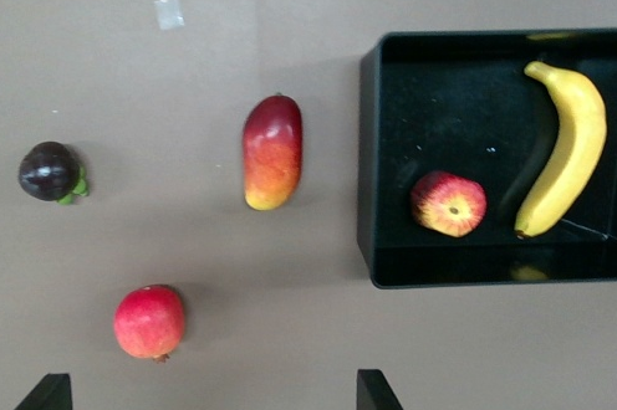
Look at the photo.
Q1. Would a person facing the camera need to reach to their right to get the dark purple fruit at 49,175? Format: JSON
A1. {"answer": "yes"}

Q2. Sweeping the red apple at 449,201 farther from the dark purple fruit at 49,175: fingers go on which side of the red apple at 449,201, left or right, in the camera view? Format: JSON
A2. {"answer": "left"}

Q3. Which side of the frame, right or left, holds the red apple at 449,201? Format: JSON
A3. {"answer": "right"}

